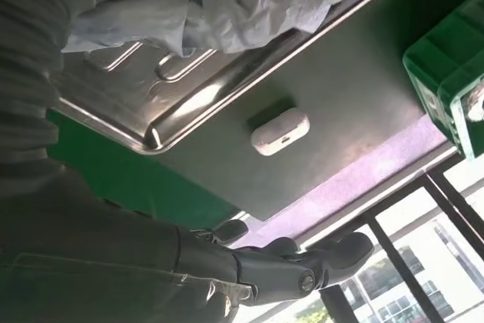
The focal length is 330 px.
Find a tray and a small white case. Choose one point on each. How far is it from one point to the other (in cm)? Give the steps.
Tray: pixel (191, 108), depth ≈ 29.7 cm
Small white case: pixel (280, 131), depth ≈ 46.1 cm
Gap across the image ≈ 7.8 cm
Depth gap = 46.1 - 29.7 = 16.4 cm
Total distance = √(gap across the image² + depth gap²) = √(7.8² + 16.4²) = 18.2 cm
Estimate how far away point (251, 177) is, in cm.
56.3
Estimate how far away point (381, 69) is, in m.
0.48
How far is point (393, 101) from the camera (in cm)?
55.7
